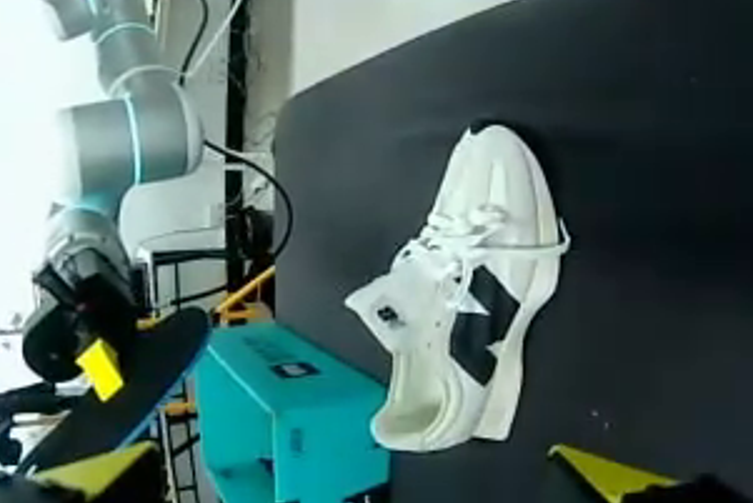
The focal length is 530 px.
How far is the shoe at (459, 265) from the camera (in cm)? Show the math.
Actual size ≈ 27.5 cm
Opposite edges: (401, 448), (503, 129)
Size in pixels = √((503 - 401)² + (448 - 129)²) = 335 px
Depth = focal length · actual size / size in pixels = 530 · 27.5 / 335 = 43.5 cm
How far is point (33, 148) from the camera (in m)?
2.73
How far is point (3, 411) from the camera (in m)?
2.20
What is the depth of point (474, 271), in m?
0.40
